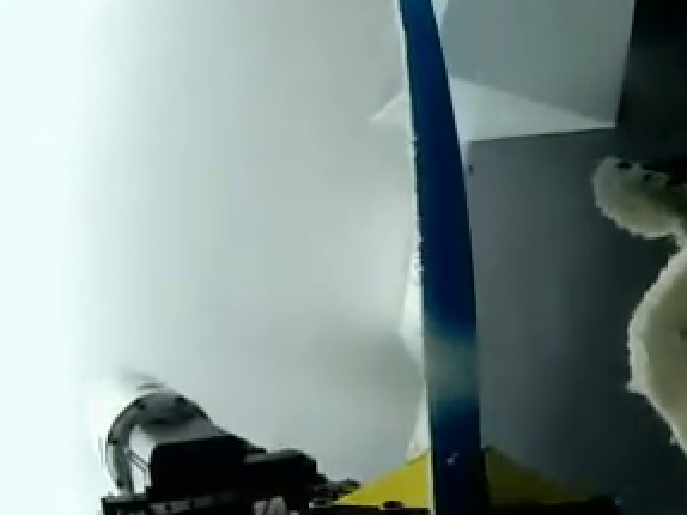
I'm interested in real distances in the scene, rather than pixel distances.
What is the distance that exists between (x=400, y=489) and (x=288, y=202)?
1448 mm

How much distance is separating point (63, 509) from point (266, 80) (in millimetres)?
1684

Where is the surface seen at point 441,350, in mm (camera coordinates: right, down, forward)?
(16, 16, 83)

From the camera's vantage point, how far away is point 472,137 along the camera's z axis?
617mm

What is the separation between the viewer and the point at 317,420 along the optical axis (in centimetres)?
163.8

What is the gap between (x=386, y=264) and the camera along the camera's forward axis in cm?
157.0

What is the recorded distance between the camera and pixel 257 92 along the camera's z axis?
1450mm

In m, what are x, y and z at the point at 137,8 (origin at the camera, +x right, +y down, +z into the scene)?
(-0.696, -0.769, 1.380)

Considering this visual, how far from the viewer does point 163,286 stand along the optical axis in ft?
5.009

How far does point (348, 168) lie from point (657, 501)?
1365mm

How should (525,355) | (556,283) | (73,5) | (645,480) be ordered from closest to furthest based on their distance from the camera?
1. (645,480)
2. (556,283)
3. (525,355)
4. (73,5)

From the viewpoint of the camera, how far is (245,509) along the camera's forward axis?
0.280m

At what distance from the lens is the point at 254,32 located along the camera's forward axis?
55.77 inches

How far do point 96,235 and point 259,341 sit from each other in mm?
631

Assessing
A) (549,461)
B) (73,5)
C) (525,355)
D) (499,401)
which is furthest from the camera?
(73,5)

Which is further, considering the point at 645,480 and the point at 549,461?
the point at 549,461

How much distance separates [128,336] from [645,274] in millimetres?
1584

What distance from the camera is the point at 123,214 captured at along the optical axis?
1.484m

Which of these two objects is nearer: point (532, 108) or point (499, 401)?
point (532, 108)

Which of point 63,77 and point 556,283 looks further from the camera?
point 63,77

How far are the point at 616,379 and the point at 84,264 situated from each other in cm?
159.9

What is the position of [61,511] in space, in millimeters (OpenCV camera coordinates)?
(-1149, 919, 1549)

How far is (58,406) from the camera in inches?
60.26
